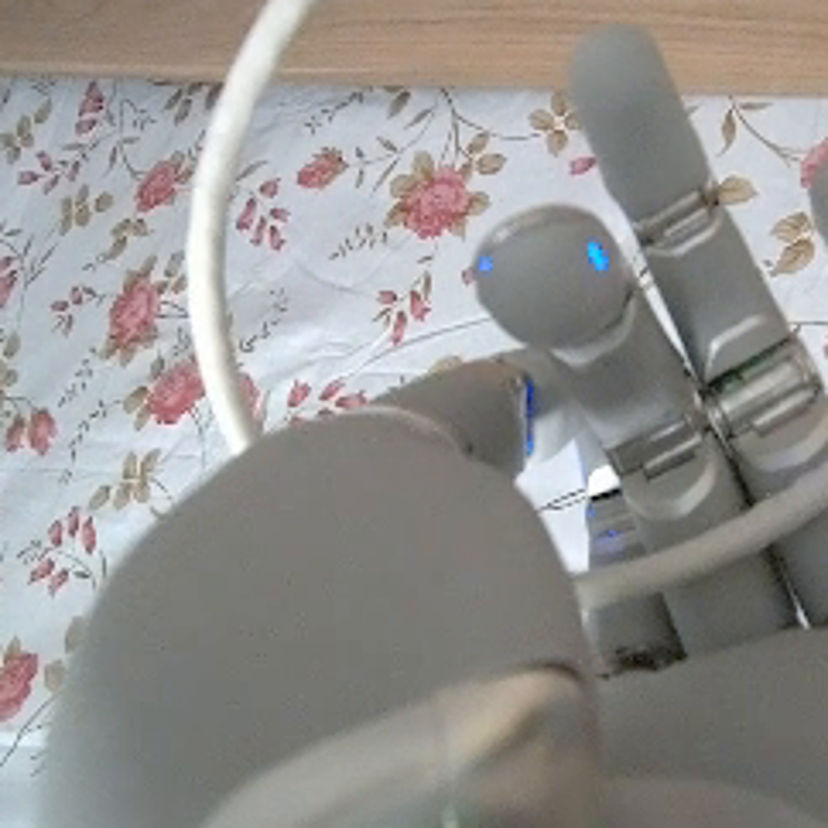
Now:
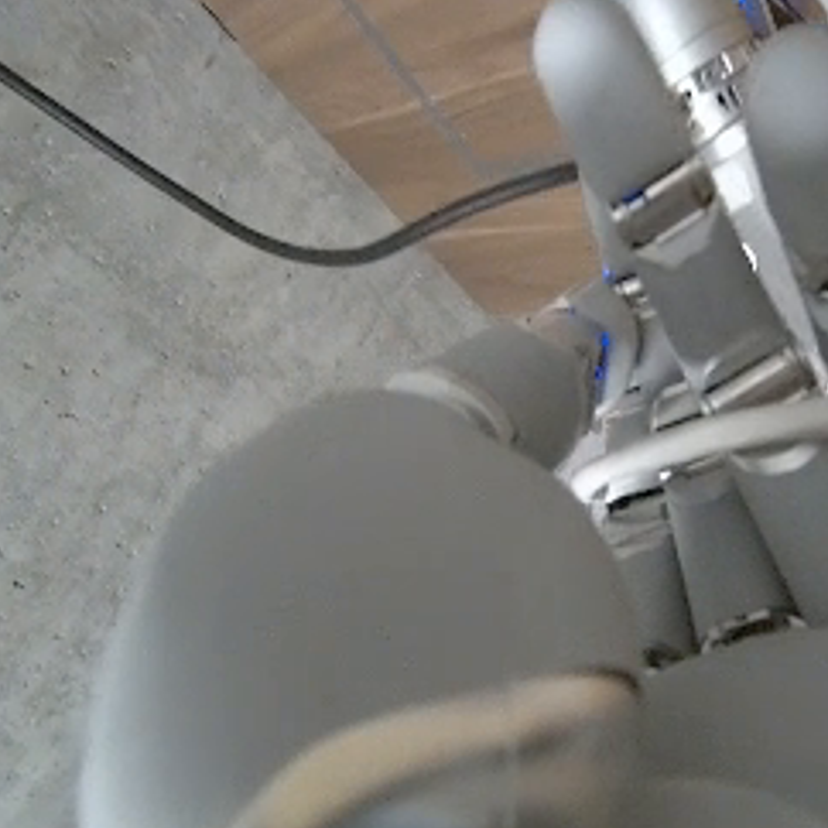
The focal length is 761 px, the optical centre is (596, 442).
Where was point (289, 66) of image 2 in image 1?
out of view
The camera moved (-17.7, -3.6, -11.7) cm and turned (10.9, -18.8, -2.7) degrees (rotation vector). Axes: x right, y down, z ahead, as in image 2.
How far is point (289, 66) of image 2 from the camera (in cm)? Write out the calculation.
In image 1: out of view, so can't triangulate
Depth by eye ≈ 79.4 cm
